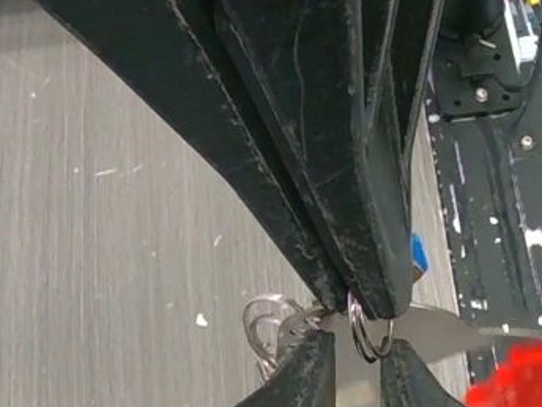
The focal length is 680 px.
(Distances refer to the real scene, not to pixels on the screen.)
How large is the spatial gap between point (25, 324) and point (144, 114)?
7.65 inches

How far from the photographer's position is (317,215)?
0.339 feet

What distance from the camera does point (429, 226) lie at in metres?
0.516

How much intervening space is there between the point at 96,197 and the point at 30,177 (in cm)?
6.2

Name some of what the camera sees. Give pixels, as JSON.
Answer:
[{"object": "small split ring", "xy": [371, 336]}]

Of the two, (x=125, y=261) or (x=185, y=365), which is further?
(x=125, y=261)

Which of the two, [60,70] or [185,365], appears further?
[60,70]

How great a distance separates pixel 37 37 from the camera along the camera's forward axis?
65.3cm

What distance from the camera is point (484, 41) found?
56.7 cm

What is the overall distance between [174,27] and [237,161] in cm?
2.3

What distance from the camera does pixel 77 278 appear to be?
1.789 feet

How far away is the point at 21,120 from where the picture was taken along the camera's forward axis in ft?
2.026

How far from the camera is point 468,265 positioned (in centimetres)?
49.7

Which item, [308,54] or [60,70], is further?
[60,70]

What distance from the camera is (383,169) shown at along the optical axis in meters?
0.110

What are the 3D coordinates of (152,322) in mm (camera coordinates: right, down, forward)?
(-87, 90, 520)

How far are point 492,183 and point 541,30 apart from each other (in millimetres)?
125

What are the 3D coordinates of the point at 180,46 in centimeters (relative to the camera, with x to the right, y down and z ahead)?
(-1.0, -1.8, 8.3)
